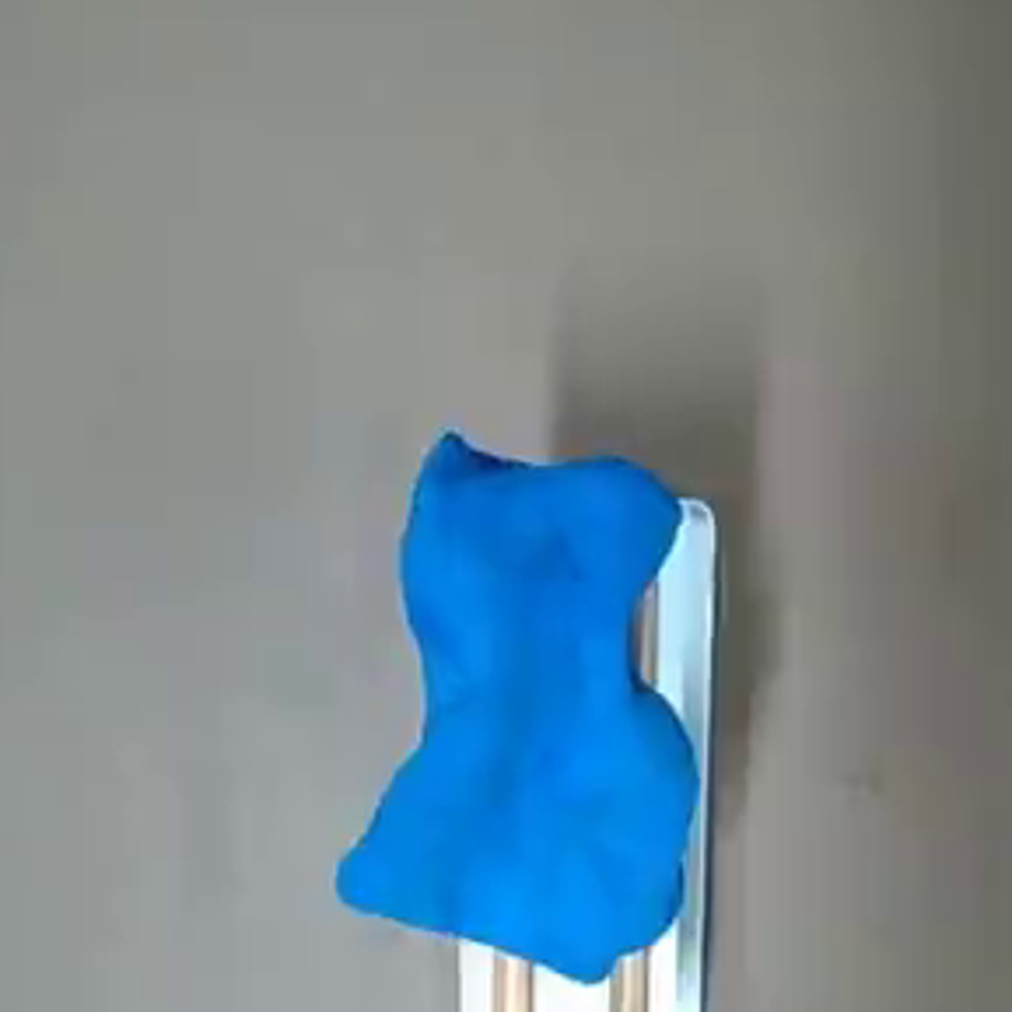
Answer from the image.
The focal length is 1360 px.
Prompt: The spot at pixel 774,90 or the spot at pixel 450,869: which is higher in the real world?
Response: the spot at pixel 450,869

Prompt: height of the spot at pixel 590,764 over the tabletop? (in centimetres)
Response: 16.5 cm

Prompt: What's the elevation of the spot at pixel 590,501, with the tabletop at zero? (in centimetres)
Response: 15.5 cm

